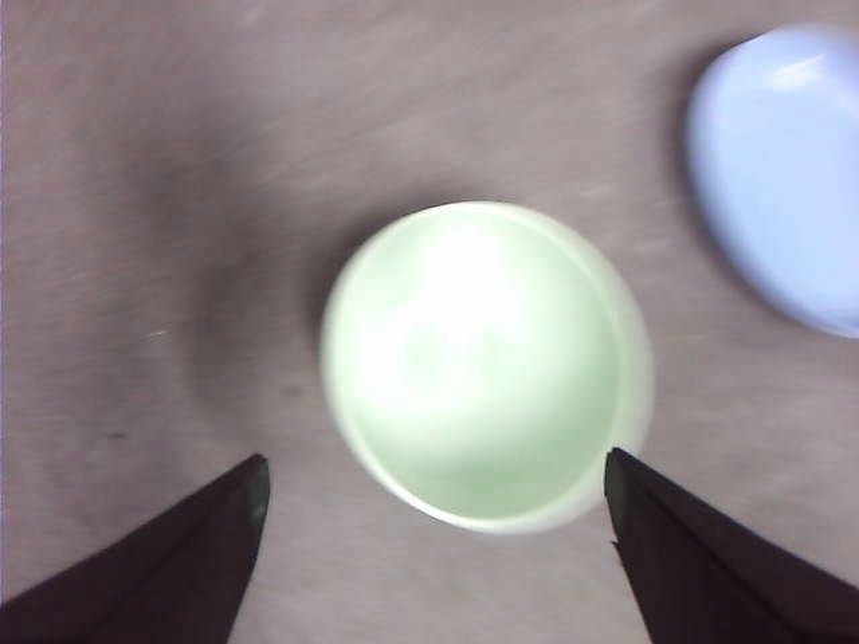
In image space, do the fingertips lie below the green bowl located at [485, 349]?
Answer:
Yes
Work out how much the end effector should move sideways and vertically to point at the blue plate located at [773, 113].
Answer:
Right 20.4 centimetres and up 6.0 centimetres
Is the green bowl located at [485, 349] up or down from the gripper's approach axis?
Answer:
Down
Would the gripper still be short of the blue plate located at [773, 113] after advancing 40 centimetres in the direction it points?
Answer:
No
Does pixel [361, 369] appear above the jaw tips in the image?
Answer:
Yes
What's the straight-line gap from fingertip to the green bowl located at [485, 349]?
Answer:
17.7 centimetres
